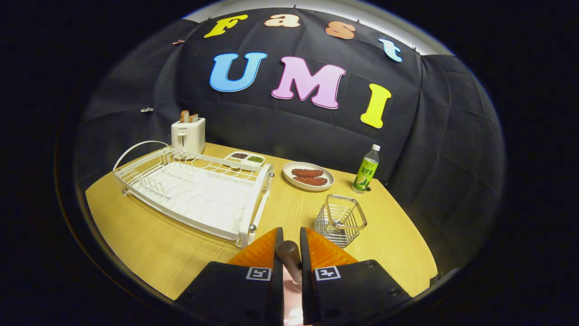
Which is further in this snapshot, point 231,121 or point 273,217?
point 231,121

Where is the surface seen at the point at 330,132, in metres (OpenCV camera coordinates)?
(0.197, -0.222, 0.746)

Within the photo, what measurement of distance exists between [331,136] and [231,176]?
1.821ft

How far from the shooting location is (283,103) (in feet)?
2.198

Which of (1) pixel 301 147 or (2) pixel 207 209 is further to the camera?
(1) pixel 301 147

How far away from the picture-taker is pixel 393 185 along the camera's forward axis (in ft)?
2.904

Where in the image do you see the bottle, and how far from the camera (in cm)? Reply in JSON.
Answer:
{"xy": [366, 169], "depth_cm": 50.2}

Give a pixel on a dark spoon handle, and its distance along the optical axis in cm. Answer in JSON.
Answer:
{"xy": [289, 256], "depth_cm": 8.3}

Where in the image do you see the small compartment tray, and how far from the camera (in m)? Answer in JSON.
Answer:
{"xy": [245, 159], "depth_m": 0.583}

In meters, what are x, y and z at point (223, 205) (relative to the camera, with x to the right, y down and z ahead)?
(-0.171, 0.102, 0.325)

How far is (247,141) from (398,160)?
3.269ft

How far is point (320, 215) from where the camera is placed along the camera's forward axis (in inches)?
12.04

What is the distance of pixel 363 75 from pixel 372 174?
2.078 ft

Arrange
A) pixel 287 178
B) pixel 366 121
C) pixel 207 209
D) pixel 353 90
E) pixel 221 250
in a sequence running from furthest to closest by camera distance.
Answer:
pixel 366 121
pixel 353 90
pixel 287 178
pixel 207 209
pixel 221 250

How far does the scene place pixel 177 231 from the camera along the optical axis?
0.677ft

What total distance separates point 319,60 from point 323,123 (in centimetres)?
41.1

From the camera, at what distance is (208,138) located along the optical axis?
2.409 ft

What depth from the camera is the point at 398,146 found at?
2.632 ft

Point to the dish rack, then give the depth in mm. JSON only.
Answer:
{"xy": [195, 190], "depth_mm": 345}

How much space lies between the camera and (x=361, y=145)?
2.572ft

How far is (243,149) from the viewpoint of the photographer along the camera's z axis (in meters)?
0.770
